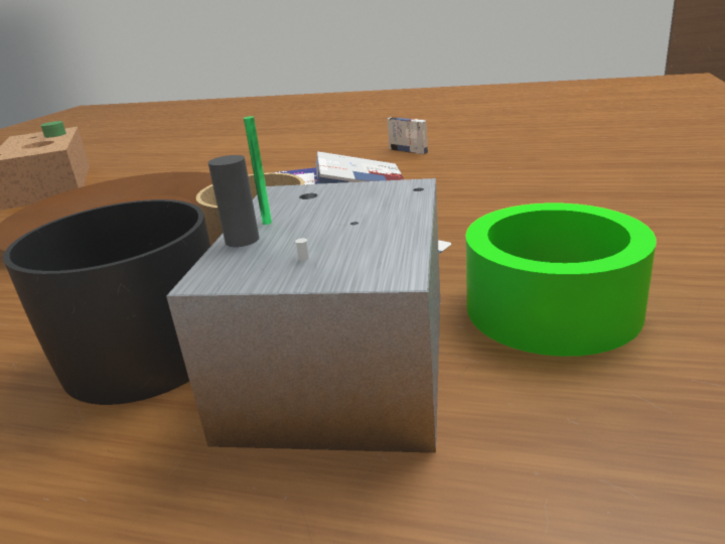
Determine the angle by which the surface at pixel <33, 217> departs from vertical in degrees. about 79 degrees
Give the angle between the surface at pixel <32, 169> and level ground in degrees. about 90 degrees
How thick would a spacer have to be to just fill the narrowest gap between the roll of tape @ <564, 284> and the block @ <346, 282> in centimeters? about 1.6 centimetres
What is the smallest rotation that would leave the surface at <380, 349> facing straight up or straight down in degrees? about 90 degrees
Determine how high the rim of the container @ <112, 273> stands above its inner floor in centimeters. about 7.1 centimetres
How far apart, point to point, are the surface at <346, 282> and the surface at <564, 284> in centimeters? about 12.0 centimetres
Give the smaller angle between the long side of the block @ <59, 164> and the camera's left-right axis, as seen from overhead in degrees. about 70 degrees
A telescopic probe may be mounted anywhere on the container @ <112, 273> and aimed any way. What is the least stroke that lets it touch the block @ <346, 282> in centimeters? about 1.8 centimetres
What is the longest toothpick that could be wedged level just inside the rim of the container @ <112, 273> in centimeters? about 9.4 centimetres
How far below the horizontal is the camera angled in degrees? about 26 degrees
